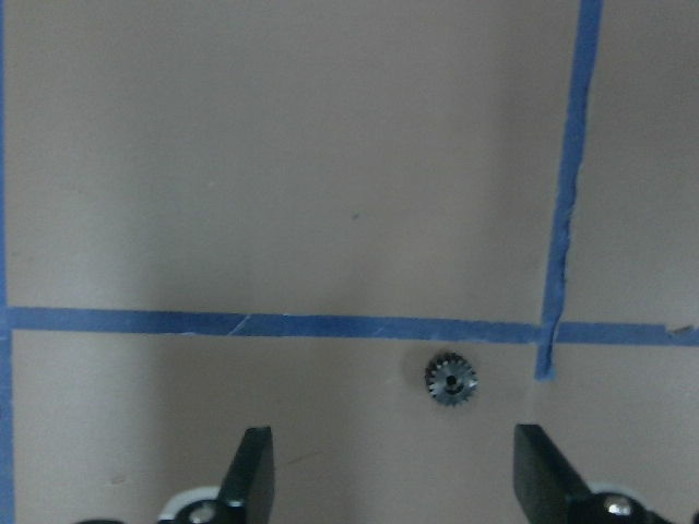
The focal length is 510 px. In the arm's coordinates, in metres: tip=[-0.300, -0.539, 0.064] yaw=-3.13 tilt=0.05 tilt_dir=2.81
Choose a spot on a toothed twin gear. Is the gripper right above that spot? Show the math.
Toothed twin gear: pixel (450, 376)
Spot straight below the gripper: (372, 371)
Error right in the image ≈ 0.035 m
Error up in the image ≈ -0.001 m
Image right, in the arm's axes = (cos(yaw), sin(yaw)) = (cos(-3.13), sin(-3.13)) = (-1.000, -0.012)
Image up, in the arm's axes = (-sin(yaw), cos(yaw)) = (0.012, -1.000)
Move = error right × image right + error up × image up = 0.035 × (-1.000, -0.012) + (-0.001) × (0.012, -1.000) = (-0.035, 0.001) m
New position = tip + move = (-0.300, -0.539) + (-0.035, 0.001) = (-0.335, -0.538) m
Distance to move = √((-0.035)² + 0.001²) = 0.035 m
Lined up (within 0.02 m)? 0.035 ≥ 0.02, so no
